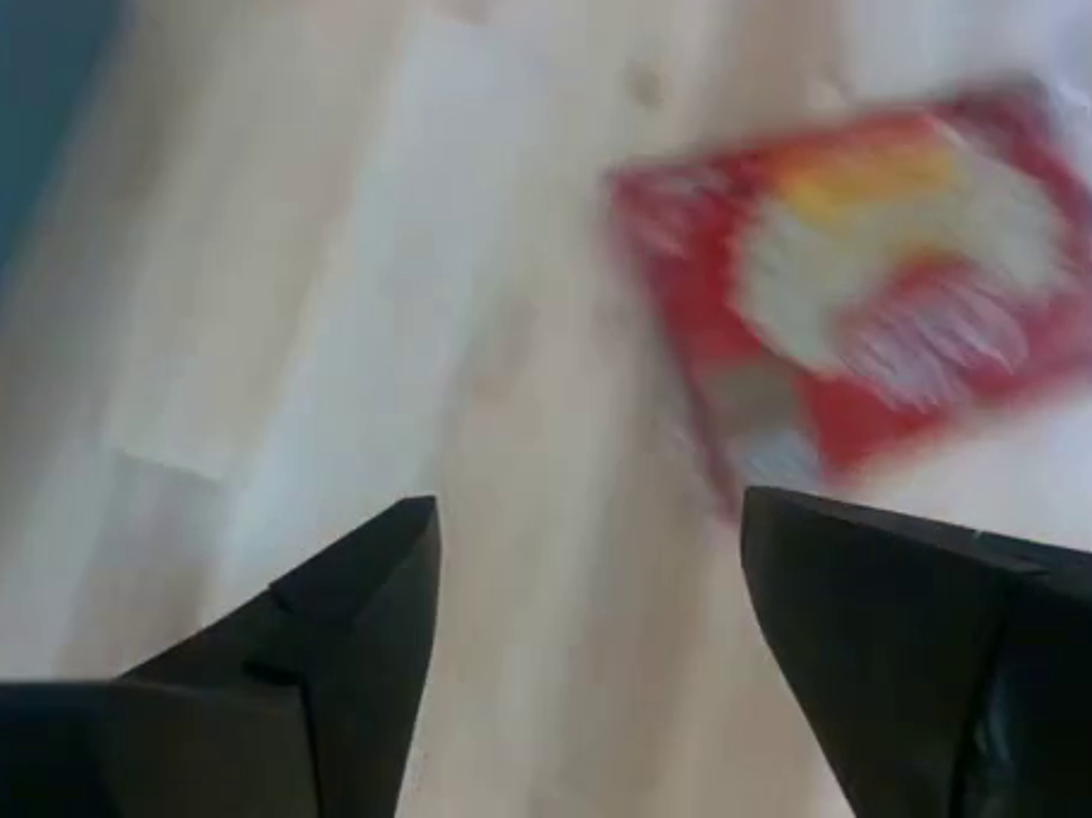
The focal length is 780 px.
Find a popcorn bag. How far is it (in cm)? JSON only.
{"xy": [871, 253], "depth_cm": 24.5}
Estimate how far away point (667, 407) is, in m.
0.23
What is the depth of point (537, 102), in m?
0.25
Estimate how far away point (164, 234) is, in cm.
21.6
